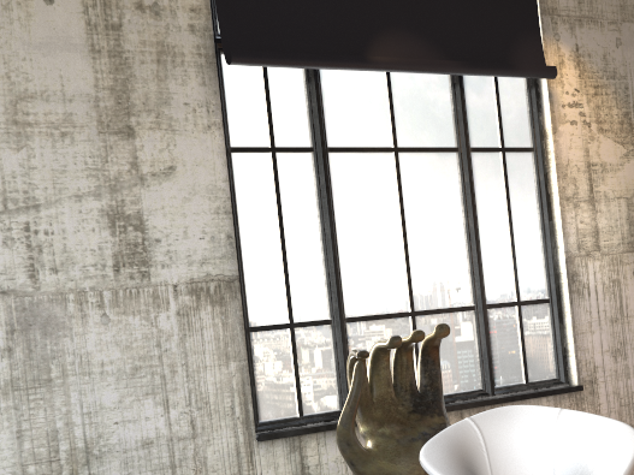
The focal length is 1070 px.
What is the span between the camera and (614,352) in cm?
746

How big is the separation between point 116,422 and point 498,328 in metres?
2.78

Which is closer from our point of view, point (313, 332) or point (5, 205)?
point (5, 205)

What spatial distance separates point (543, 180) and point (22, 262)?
3694 mm

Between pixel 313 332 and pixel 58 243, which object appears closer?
pixel 58 243

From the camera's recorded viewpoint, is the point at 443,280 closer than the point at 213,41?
No

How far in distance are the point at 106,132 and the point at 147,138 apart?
0.23 meters

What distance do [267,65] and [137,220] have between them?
119 cm

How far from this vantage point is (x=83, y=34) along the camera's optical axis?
5701mm

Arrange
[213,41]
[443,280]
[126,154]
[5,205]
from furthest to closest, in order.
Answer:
1. [443,280]
2. [213,41]
3. [126,154]
4. [5,205]

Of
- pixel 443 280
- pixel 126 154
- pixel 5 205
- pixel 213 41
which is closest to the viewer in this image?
pixel 5 205

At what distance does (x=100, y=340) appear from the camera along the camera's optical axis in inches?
217

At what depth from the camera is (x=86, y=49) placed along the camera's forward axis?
18.7ft

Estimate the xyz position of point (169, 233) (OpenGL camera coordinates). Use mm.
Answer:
(-803, 18, -5797)

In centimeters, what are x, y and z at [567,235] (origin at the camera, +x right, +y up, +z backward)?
(170, 1, -736)

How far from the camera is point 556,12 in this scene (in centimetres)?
756

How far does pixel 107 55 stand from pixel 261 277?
1488mm

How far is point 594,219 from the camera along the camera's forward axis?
752 centimetres

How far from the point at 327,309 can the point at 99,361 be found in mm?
1516

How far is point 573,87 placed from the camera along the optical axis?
756cm

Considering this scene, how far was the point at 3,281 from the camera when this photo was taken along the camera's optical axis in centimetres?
528

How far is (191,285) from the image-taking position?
229 inches

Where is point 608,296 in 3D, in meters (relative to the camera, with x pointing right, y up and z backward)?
(2.03, -0.41, -7.49)
